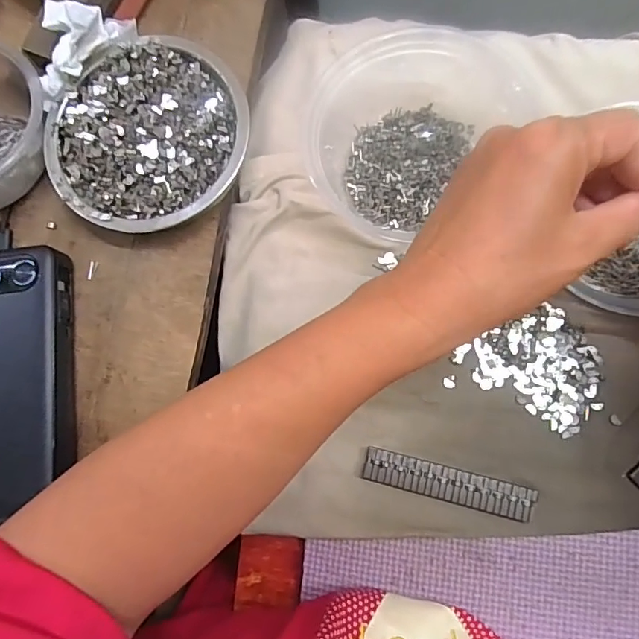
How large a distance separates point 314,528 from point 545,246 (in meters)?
0.214

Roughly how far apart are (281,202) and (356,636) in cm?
25.3

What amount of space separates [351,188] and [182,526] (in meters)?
0.232

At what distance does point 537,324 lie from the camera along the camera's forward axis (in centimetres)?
29.7

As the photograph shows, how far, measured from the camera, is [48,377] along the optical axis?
0.913ft

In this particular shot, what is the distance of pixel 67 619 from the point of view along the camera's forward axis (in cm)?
17.4

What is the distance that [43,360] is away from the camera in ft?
0.923

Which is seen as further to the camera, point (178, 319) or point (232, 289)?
point (232, 289)

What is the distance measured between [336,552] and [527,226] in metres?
0.221

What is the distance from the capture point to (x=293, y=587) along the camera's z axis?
0.301 metres

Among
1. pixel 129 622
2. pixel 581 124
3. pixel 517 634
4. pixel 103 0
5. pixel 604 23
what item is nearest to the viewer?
pixel 581 124

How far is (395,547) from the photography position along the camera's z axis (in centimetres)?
29.2

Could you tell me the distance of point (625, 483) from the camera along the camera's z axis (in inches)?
11.12

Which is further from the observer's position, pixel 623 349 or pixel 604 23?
pixel 604 23

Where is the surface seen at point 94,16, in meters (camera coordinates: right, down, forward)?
(-0.131, -0.176, 0.283)

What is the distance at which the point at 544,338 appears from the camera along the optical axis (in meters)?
0.296

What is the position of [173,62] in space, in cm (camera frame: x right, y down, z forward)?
(-9.0, -15.8, 30.0)

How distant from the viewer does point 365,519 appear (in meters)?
0.298

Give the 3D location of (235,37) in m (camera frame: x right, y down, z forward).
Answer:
(-0.056, -0.189, 0.327)

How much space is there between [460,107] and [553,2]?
25.6 centimetres

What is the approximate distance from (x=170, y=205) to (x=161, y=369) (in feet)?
0.326

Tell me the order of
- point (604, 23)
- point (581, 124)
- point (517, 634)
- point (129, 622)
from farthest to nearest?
point (604, 23)
point (517, 634)
point (129, 622)
point (581, 124)

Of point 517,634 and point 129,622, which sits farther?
point 517,634
